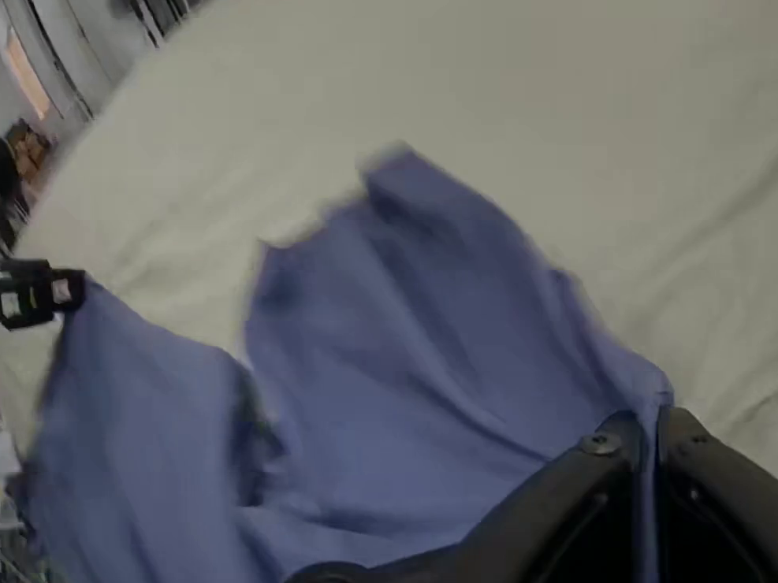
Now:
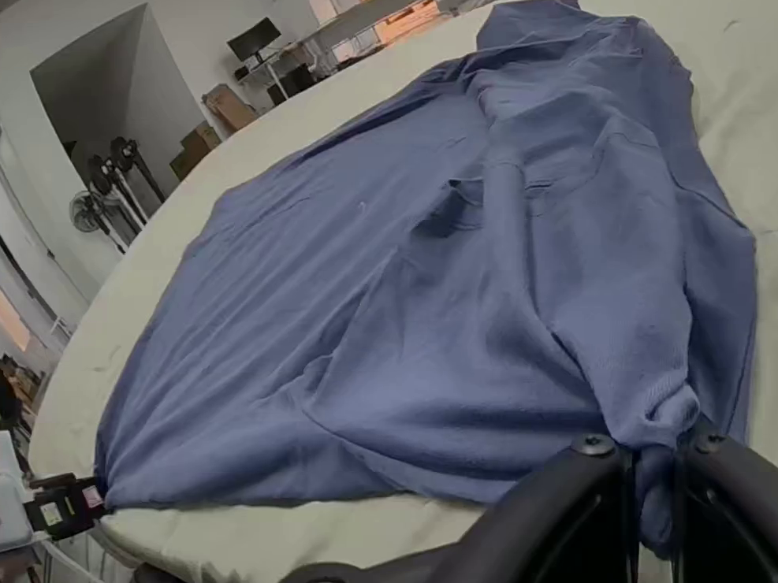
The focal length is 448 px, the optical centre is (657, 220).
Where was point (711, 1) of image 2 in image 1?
out of view
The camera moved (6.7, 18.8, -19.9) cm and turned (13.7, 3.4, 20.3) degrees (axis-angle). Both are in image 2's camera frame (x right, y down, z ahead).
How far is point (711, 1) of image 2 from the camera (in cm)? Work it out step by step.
Match in image 1: out of view, so can't triangulate
Depth ≈ 47.8 cm
